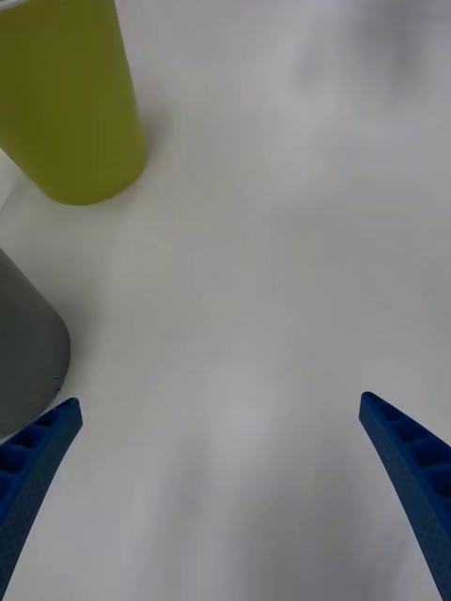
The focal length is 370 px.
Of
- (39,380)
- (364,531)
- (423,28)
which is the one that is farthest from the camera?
(423,28)

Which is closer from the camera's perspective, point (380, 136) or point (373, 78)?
point (380, 136)

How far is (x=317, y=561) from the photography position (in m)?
0.293

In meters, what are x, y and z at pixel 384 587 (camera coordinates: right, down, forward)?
(0.124, 0.220, 0.282)

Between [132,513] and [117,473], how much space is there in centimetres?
3.5

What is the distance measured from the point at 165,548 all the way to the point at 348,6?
79.9 cm

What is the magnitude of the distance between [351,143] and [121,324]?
0.368 meters

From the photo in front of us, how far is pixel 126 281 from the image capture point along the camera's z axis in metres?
0.419

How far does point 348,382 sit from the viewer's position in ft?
1.147

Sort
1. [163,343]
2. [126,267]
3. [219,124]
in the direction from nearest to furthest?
[163,343]
[126,267]
[219,124]

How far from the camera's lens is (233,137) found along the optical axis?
1.641ft

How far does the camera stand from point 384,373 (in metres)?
0.350

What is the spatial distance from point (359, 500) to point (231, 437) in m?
0.119

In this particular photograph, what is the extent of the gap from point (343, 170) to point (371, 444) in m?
0.320

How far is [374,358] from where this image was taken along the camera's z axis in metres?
0.357

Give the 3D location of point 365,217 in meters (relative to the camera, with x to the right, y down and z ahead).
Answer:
(0.164, -0.099, 0.426)

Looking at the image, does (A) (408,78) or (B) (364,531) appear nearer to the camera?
(B) (364,531)

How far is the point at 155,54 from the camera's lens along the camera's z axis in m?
0.598

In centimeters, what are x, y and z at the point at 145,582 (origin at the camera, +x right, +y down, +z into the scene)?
(-6.4, 22.8, 29.7)

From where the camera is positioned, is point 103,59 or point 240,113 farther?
point 240,113

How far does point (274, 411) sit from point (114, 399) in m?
0.157

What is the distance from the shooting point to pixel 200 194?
46.2 centimetres

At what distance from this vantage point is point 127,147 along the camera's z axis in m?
0.442
